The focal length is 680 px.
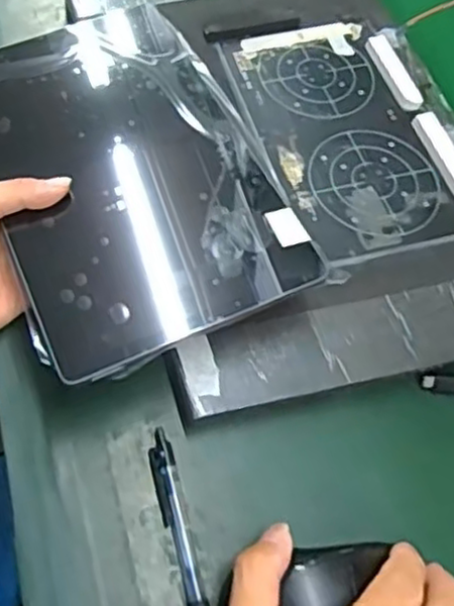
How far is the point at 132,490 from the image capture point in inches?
16.29

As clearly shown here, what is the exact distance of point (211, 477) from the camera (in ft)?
1.412

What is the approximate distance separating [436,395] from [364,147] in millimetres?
175

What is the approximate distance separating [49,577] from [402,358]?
0.243 meters

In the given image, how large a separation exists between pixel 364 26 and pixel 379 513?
372mm

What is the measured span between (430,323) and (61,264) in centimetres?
23.5

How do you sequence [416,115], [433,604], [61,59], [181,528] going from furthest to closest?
[416,115], [61,59], [181,528], [433,604]

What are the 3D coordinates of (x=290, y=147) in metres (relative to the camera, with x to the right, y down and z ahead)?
(0.045, -0.115, 0.500)

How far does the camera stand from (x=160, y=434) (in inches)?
16.54

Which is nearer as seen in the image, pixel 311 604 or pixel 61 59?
pixel 311 604

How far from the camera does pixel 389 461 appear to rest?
0.455m

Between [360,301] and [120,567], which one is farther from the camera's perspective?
[360,301]

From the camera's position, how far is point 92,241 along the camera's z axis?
0.401 m

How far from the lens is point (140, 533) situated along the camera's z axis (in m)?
0.406

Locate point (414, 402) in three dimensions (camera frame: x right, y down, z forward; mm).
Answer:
(114, 58, 468)

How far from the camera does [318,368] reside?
0.438 metres

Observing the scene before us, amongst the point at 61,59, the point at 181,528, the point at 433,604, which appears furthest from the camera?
the point at 61,59

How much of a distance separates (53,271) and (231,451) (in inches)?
6.15

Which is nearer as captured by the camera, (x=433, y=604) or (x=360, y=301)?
(x=433, y=604)

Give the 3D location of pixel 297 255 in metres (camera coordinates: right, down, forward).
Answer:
(0.040, -0.030, 0.414)

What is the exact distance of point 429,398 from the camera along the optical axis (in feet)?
1.542

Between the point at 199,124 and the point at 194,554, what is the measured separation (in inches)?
10.13

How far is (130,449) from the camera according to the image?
0.421m
